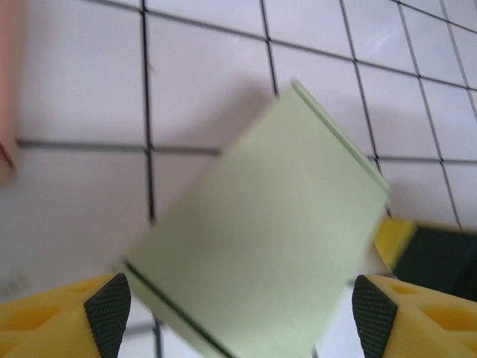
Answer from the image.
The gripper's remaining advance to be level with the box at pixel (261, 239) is 5.5 cm.
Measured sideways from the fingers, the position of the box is 1.1 cm to the right.
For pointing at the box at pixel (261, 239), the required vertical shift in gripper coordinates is down.
